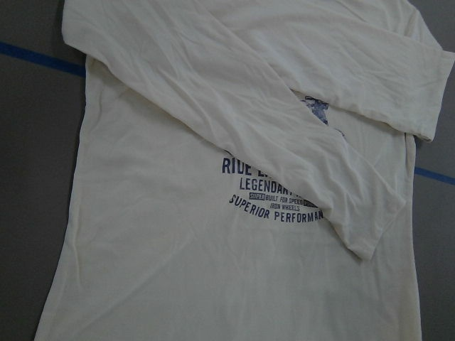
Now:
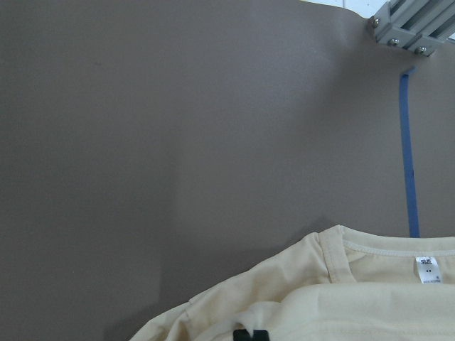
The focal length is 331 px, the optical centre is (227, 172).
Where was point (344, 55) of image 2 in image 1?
out of view
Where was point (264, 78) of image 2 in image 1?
out of view
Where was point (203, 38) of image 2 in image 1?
out of view
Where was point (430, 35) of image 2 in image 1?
out of view
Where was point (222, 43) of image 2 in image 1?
out of view
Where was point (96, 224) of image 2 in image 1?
out of view
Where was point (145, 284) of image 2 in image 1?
out of view
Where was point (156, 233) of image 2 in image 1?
out of view
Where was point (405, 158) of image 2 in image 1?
out of view
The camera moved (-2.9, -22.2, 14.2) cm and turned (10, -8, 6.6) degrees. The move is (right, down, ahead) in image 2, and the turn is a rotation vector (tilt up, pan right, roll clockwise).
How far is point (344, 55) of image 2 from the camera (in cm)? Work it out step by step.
Match in image 1: out of view, so can't triangulate
Depth: about 31.9 cm
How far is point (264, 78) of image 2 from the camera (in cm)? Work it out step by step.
Match in image 1: out of view, so can't triangulate
Depth: about 28.9 cm
